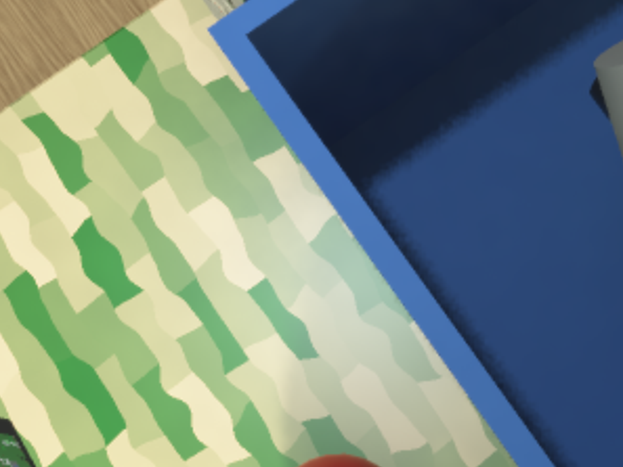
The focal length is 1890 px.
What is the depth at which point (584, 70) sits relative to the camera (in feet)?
3.022

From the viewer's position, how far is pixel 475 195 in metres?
0.918

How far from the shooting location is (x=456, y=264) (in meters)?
0.914

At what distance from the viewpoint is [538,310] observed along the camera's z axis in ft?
2.969
